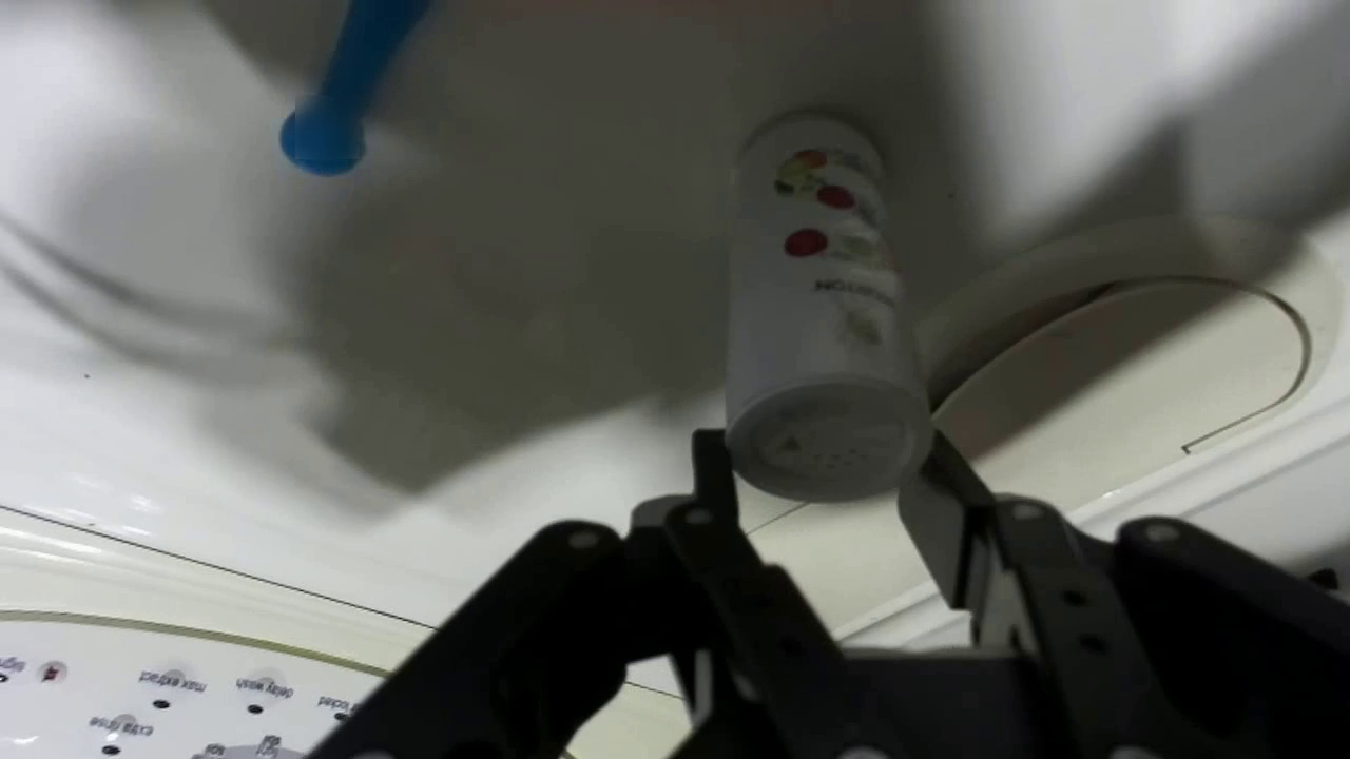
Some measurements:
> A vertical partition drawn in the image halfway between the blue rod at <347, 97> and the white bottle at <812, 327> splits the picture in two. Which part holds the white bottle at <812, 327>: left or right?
right
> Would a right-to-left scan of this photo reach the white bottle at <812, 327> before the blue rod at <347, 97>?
yes
